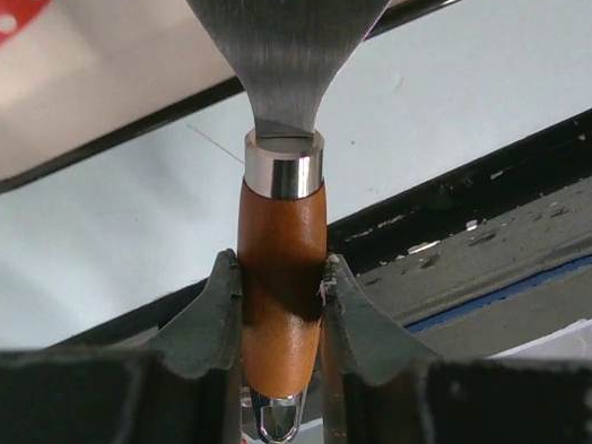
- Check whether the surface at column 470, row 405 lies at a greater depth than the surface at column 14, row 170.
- no
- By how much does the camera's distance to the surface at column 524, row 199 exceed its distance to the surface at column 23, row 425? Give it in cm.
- It's 19.0 centimeters farther away.
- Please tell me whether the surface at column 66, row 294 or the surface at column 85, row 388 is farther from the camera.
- I'd go with the surface at column 66, row 294.
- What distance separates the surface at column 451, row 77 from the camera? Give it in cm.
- 17.5 centimeters, roughly.
